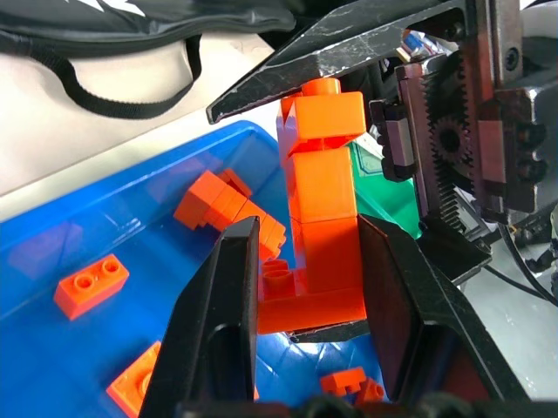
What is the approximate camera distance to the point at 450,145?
116 millimetres

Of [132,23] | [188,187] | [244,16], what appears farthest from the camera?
[244,16]

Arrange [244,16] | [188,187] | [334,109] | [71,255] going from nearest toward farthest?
1. [334,109]
2. [71,255]
3. [188,187]
4. [244,16]

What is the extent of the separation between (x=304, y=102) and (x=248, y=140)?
0.619 feet

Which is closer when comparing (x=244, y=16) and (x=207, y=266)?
(x=207, y=266)

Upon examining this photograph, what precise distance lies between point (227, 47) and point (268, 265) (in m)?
0.433

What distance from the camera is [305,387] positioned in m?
0.217

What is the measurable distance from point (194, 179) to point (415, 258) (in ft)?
0.606

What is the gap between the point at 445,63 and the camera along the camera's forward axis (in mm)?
111

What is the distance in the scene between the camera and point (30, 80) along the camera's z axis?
0.232m

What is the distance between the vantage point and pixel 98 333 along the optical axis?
0.545 feet

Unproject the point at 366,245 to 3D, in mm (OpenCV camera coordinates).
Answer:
(23, 9, 94)

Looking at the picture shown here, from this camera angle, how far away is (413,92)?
118mm

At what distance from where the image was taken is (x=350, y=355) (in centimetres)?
25.5

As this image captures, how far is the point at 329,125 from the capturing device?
0.085 m

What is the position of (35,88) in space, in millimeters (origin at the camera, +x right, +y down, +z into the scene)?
(-167, -83, 230)

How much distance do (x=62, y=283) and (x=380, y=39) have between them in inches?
6.37

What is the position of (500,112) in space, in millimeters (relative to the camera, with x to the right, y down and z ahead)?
(60, -27, 93)

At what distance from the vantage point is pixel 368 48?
0.285 feet

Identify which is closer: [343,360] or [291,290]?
[291,290]

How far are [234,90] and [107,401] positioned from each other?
5.84 inches

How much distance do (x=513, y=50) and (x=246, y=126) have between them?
7.51 inches
